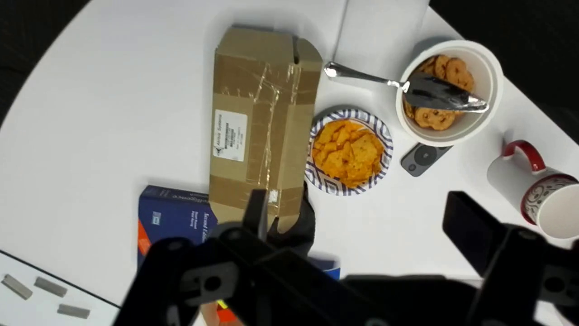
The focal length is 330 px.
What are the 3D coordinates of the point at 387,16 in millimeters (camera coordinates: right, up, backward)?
(141, 214, -483)

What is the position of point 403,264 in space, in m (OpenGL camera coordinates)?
(0.227, -0.202, -0.670)

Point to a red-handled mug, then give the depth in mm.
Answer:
(515, 179), 514 mm

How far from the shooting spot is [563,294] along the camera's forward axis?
113mm

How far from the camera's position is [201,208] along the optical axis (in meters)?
0.581

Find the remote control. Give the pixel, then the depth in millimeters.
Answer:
(419, 161), 574 millimeters

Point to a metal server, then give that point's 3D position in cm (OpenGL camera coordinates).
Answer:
(431,94), at (19.5, 9.7, -46.2)

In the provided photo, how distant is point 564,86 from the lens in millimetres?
1286

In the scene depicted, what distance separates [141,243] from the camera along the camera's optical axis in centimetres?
61.5

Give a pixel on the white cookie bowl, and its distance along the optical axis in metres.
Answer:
[491, 68], 0.477 metres

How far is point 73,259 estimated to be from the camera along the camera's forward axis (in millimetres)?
663

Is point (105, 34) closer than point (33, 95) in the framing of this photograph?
Yes

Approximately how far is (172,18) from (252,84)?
0.522 ft

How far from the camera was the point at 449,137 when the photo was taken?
50.9 centimetres

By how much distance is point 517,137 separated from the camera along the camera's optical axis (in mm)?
562

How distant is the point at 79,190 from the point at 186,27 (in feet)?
1.169

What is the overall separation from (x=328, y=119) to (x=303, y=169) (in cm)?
8.9

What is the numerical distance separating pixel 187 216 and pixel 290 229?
185 millimetres

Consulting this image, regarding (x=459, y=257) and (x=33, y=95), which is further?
(x=459, y=257)

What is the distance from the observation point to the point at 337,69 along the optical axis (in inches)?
19.67

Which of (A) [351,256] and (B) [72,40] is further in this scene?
(A) [351,256]
